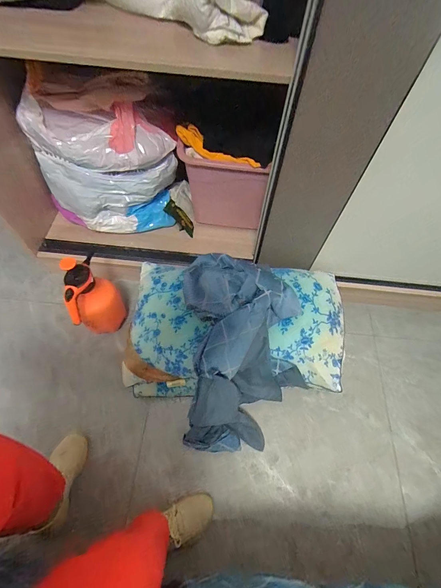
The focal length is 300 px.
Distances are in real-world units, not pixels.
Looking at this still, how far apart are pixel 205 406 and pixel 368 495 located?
1.823 ft

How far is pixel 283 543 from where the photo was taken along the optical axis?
825 millimetres

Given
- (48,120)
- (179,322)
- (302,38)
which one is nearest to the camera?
(302,38)

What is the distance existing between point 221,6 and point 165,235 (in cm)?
74.0

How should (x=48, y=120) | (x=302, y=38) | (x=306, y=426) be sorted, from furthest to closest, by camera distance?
(x=48, y=120)
(x=306, y=426)
(x=302, y=38)

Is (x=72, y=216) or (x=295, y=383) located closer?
(x=295, y=383)

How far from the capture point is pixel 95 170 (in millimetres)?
952

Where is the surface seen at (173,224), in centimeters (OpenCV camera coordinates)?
(-18.8, -27.9, 118.1)

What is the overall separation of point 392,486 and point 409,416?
0.793 ft

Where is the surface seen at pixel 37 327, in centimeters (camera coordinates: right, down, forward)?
(-68.5, 12.5, 110.4)

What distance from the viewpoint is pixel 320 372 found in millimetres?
877

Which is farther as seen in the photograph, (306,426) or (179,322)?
(306,426)

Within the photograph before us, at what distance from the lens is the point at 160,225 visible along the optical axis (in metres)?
1.18

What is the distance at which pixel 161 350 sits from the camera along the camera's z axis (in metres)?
0.85

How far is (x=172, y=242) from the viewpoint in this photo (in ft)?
3.95

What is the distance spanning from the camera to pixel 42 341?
1.10 metres

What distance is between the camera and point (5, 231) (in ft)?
3.92

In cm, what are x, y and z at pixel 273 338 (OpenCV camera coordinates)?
(15.4, 13.0, 85.9)

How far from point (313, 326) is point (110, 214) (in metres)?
0.82

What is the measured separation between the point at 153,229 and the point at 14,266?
22.75 inches

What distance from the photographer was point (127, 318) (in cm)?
109.3

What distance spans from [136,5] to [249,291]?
2.575ft
